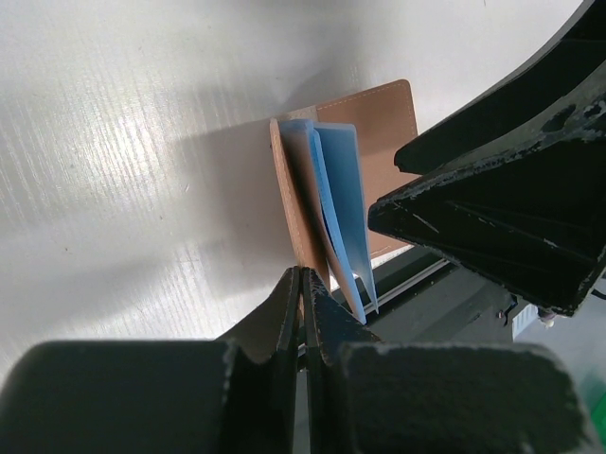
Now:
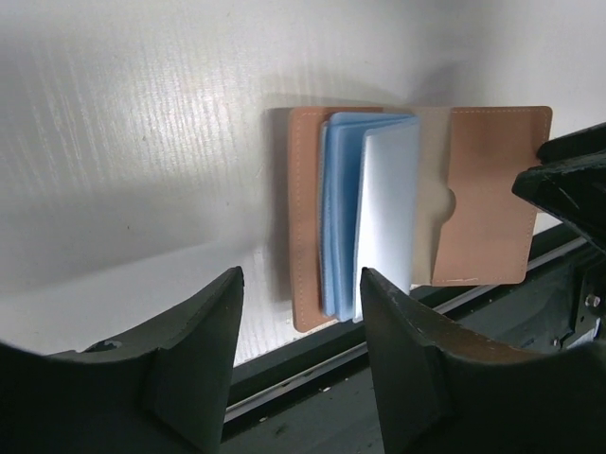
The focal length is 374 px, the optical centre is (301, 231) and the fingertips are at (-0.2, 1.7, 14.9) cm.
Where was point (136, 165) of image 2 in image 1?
[67, 190]
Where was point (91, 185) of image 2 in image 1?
[24, 214]
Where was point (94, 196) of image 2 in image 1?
[28, 223]
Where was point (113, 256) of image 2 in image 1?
[53, 276]
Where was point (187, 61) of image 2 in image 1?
[106, 92]
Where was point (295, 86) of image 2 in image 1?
[212, 106]
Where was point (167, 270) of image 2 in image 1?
[108, 283]
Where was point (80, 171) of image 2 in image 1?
[13, 202]
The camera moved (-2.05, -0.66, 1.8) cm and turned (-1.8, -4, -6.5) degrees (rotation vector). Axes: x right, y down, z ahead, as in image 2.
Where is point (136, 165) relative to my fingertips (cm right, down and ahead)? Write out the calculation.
Same point in image 1: (67, 190)
Lens distortion: small
With the camera's turn undone = (67, 190) rotated by (1.8, 4, 6.5) degrees = (107, 156)
Parallax in x = 107 − 136 = -29 px
Pixels from centre = 107 − 301 = -194 px
Depth = (focal length × move right − pixels from centre × move ahead) ÷ parallax = (374 × (-2.05) − (-194) × 1.8) ÷ (-29) = (-766.7 − (-349.2)) ÷ (-29) = -417.5 ÷ (-29) = 14.4 cm
Right of the camera = (x − centre x) × depth ÷ focal length = (136 − 301) × 14.4 ÷ 374 = -6.4 cm
Down from the camera = (y − centre y) × depth ÷ focal length = (165 − 231) × 14.4 ÷ 374 = -2.5 cm
From the fingertips = (right, down, depth) − fingertips = (-6.4, -2.5, 14.4) − (-0.2, 1.7, 14.9) = (-6.2, -4.2, -0.5) cm
Between the fingers? no
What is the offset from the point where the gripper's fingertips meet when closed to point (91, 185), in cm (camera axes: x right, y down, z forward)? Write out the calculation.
Same point in image 1: (24, 214)
Lens distortion: small
With the camera's turn undone = (24, 214) rotated by (1.8, 4, 6.5) degrees = (66, 175)
Parallax in x = 66 − 91 = -25 px
Pixels from centre = 66 − 301 = -235 px
Depth = (focal length × move right − pixels from centre × move ahead) ÷ parallax = (374 × (-2.05) − (-235) × 1.8) ÷ (-25) = (-766.7 − (-423)) ÷ (-25) = -343.7 ÷ (-25) = 13.7 cm
Right of the camera = (x − centre x) × depth ÷ focal length = (91 − 301) × 13.7 ÷ 374 = -7.7 cm
Down from the camera = (y − centre y) × depth ÷ focal length = (185 − 231) × 13.7 ÷ 374 = -1.7 cm
From the fingertips = (right, down, depth) − fingertips = (-7.7, -1.7, 13.7) − (-0.2, 1.7, 14.9) = (-7.5, -3.4, -1.2) cm
Between the fingers? no
